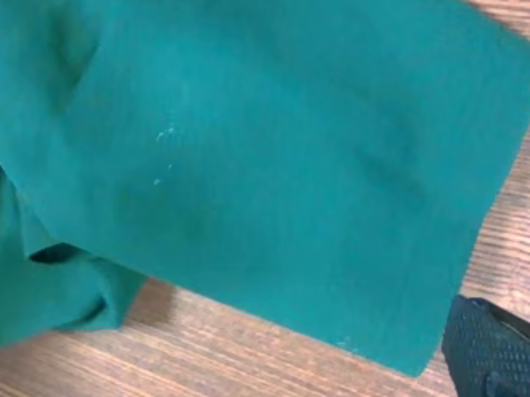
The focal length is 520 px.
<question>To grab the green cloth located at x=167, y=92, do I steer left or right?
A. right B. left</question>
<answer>B</answer>
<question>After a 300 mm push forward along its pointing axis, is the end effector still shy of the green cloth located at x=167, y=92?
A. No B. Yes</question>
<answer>A</answer>
